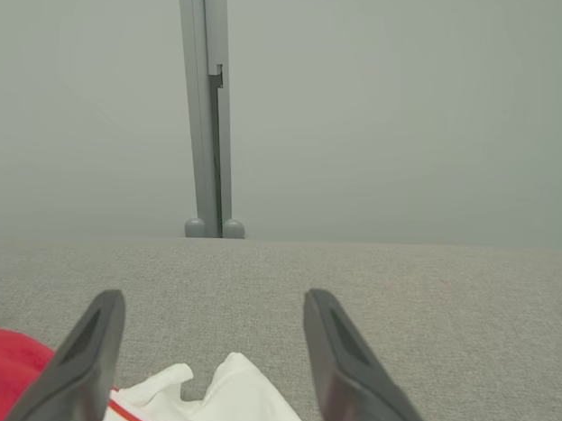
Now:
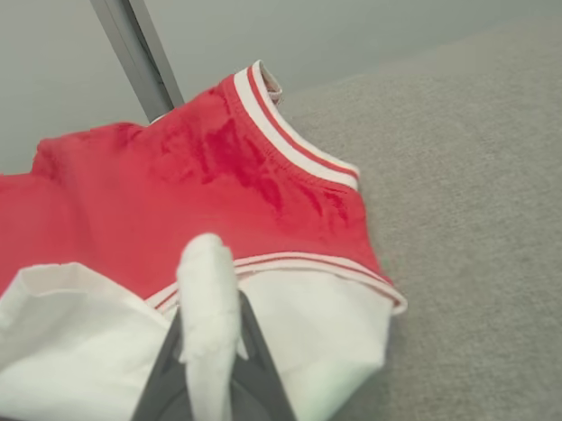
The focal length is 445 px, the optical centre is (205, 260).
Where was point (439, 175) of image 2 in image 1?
[431, 356]
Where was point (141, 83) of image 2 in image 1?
[202, 173]
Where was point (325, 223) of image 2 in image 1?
hidden
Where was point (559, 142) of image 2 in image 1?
[509, 360]
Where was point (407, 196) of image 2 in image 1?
[408, 363]
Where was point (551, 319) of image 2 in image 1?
out of view
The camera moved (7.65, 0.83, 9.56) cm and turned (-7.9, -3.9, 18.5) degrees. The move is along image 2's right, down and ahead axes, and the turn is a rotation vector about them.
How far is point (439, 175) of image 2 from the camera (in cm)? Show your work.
Same point in image 1: (431, 356)
Lens distortion: small
Without the rotation = (431, 356) rotated by (7.9, 3.9, -18.5) degrees = (478, 213)
Disparity in x = 478 - 439 = 39 px
Pixels from centre = 478 - 205 = 273 px
Depth = (focal length * move right - pixels from centre * move ahead) / disparity = (445 * 7.65 - 273 * 9.56) / 39 = (3404.25 - 2609.88) / 39 = 794.37 / 39 = 20.4 cm
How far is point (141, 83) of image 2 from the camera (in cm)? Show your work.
Same point in image 1: (202, 173)
Lens distortion: small
Without the rotation = (202, 173) rotated by (7.9, 3.9, -18.5) degrees = (194, 109)
Disparity in x = 194 - 141 = 53 px
Pixels from centre = 194 - 205 = -11 px
Depth = (focal length * move right - pixels from centre * move ahead) / disparity = (445 * 7.65 - (-11) * 9.56) / 53 = (3404.25 - (-105.16)) / 53 = 3509.41 / 53 = 66.2 cm
